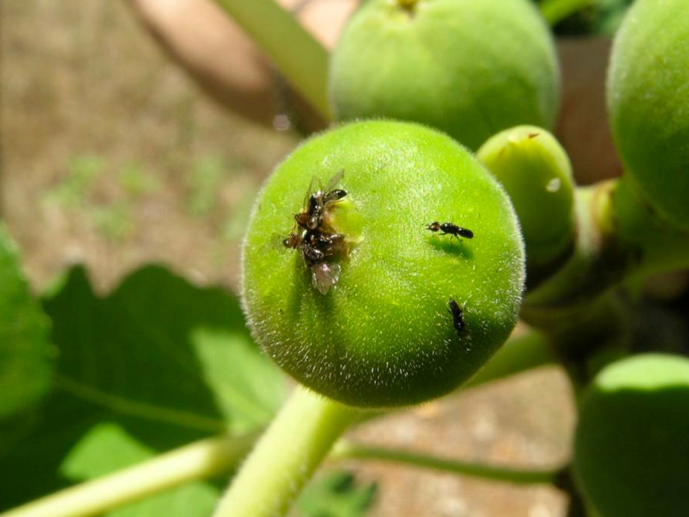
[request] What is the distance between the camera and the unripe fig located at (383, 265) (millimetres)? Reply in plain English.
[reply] The distance between the lens and the unripe fig located at (383, 265) is 104 millimetres.
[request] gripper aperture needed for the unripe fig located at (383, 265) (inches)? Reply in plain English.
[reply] For the unripe fig located at (383, 265), the width is 1.0 inches.
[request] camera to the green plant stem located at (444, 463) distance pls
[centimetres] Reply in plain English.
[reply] The distance from the camera to the green plant stem located at (444, 463) is 19.7 centimetres.
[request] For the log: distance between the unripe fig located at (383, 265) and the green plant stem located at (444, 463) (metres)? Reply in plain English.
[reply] Measured point to point, the unripe fig located at (383, 265) and the green plant stem located at (444, 463) are 0.099 metres apart.
